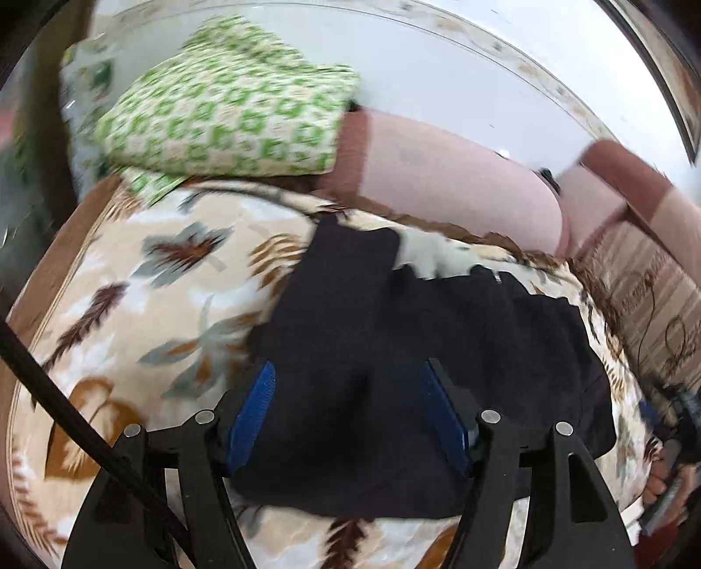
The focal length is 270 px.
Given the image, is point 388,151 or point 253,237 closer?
point 253,237

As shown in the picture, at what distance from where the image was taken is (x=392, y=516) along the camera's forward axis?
151mm

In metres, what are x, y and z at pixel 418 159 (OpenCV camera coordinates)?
(0.145, -0.278, 0.501)

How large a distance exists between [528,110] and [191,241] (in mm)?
1011

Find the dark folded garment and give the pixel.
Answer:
(421, 350)

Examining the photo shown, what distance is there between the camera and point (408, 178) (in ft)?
1.649

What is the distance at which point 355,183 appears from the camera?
50.1 centimetres

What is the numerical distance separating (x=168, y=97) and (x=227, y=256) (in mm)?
329

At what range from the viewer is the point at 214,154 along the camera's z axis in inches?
14.37

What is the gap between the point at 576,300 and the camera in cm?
54.9

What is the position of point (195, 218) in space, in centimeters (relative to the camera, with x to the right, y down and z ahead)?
(-26.1, -12.6, 39.3)

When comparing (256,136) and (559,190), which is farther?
(559,190)

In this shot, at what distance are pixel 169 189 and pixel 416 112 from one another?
2.192 ft

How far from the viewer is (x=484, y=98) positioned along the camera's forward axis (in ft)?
1.919

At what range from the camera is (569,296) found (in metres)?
0.554

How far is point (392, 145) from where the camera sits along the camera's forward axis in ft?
1.613

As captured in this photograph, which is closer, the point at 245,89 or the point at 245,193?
the point at 245,89

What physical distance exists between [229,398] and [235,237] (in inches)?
14.07
